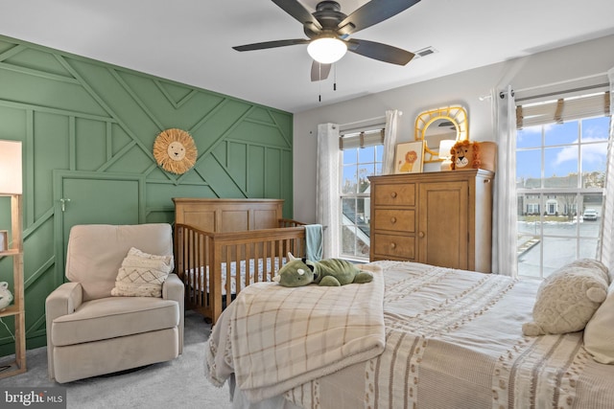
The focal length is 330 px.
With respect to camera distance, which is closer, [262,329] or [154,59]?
[262,329]

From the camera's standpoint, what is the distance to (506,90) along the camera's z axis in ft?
9.99

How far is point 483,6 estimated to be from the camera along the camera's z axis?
2.20 metres

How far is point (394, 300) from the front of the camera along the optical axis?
153 cm

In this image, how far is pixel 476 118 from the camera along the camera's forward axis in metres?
3.25

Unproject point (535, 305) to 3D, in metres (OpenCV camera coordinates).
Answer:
(0.84, 0.37, 1.21)

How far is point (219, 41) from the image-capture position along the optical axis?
8.89 ft

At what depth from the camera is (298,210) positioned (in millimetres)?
4852

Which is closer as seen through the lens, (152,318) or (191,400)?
(191,400)

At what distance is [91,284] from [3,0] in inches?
81.3

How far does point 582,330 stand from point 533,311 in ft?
0.47

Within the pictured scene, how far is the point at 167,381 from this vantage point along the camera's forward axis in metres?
2.23

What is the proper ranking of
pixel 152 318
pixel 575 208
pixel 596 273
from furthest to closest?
1. pixel 575 208
2. pixel 152 318
3. pixel 596 273

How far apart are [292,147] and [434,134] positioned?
2.09m

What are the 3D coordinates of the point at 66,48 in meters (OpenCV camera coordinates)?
(-2.07, -1.35, 2.85)

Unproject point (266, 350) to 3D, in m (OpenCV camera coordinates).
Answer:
(-0.17, 0.59, 1.35)

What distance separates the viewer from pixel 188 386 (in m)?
2.18

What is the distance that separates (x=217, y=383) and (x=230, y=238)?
144 centimetres

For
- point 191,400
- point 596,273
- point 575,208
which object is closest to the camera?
point 596,273

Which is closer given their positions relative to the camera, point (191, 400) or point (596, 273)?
point (596, 273)

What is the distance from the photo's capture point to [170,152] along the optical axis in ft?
11.7

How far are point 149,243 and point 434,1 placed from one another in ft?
9.53

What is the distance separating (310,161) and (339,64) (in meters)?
1.73
